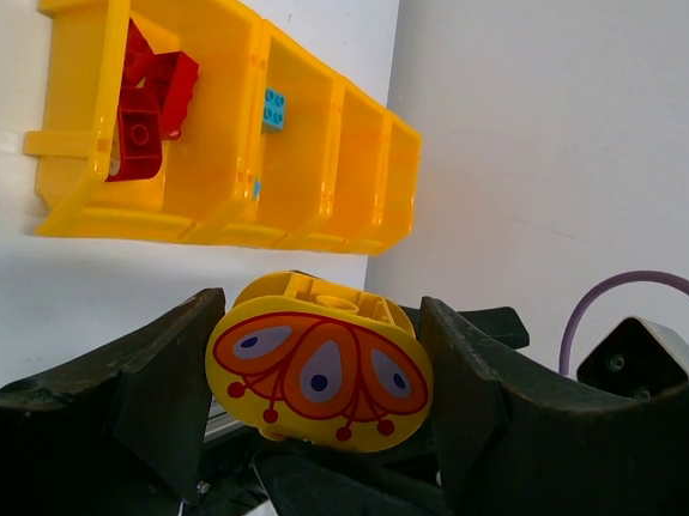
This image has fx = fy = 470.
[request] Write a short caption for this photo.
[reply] A black gripper holds a toy piece near a row of sorting bins.
[request] Let me know how far beyond the yellow brick near (x=315, y=363) the spot at pixel (x=573, y=290) sits along the viewing direction. Use a full sentence.
[reply] The difference in camera distance, the spot at pixel (x=573, y=290) minus the yellow brick near (x=315, y=363), is 0.517 metres.
[request] What is the distance between the camera and the tray near (x=125, y=219)? Use a full sentence.
[reply] The camera is separated from the tray near (x=125, y=219) by 0.309 metres.
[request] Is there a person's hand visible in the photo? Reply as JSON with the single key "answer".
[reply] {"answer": "no"}
[request] Tell me the distance from the viewpoint to the spot at pixel (x=581, y=2). Use a full sentence.
[reply] From where the picture was taken, the spot at pixel (x=581, y=2) is about 0.645 metres away.
[request] How far apart are the tray near (x=125, y=219) and the spot at pixel (x=67, y=208) in real space, point to point? Use a full sentence.
[reply] Measured in 3D, the distance from the tray near (x=125, y=219) to the spot at pixel (x=67, y=208) is 0.045 metres.
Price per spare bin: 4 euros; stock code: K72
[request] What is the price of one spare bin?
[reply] 4 euros
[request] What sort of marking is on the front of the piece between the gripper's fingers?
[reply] Orange petal shapes with dark dots
